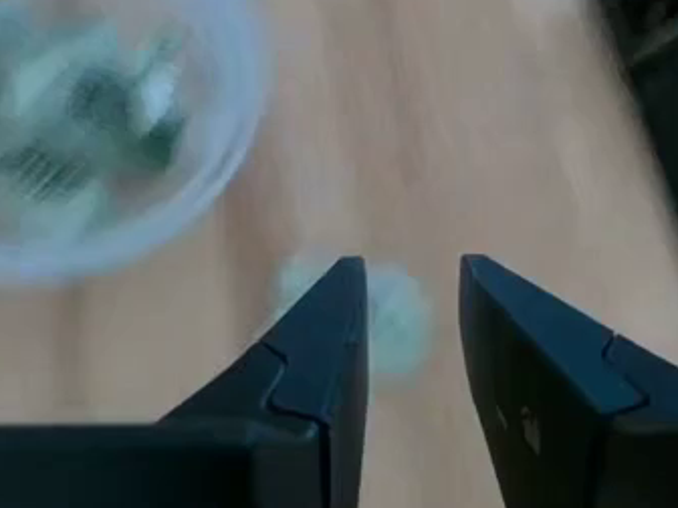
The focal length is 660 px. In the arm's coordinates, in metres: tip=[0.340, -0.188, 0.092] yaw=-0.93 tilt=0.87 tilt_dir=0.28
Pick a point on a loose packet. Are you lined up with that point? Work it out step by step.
Loose packet: at (384, 313)
Going straight down, the gripper lands at: (258, 361)
Offset right in the picture: about 0.036 m
Offset up in the picture: about 0.014 m
Picture right, in the arm's axes = (cos(yaw), sin(yaw)) = (cos(-0.93), sin(-0.93)) = (0.598, -0.802)
Picture up, in the arm's axes = (-sin(yaw), cos(yaw)) = (0.802, 0.598)
Move = offset right * picture right + offset up * picture up = 0.036 * (0.598, -0.802) + 0.014 * (0.802, 0.598) = (0.033, -0.020) m
New position = tip + move = (0.340, -0.188) + (0.033, -0.020) = (0.373, -0.208) m
Distance to move = sqrt(0.033^2 + (-0.020)^2) = 0.039 m
Lined up (within 0.02 m)? 0.039 >= 0.02, so no
